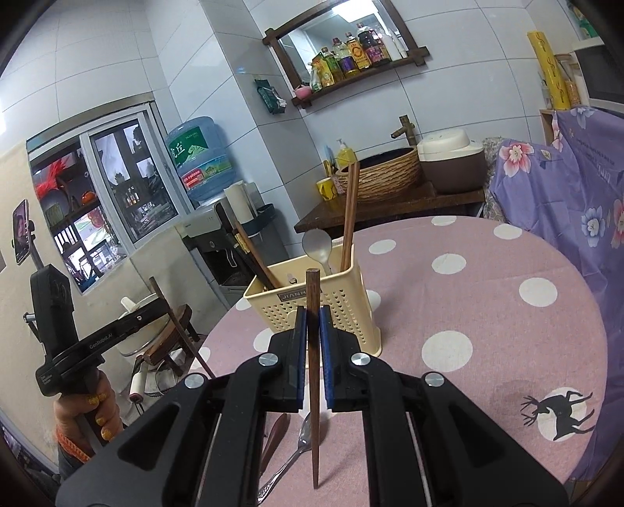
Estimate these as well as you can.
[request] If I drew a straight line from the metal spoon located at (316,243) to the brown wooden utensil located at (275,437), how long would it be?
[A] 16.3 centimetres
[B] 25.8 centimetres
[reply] B
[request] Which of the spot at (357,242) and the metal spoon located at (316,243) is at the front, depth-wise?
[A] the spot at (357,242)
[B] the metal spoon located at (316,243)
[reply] B
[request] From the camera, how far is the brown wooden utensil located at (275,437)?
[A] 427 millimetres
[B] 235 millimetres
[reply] B
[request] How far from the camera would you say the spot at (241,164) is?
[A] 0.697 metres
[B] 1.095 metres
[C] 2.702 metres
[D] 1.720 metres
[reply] B
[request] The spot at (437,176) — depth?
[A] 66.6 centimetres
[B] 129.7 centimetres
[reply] A
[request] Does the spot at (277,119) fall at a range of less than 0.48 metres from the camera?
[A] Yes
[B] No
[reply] B
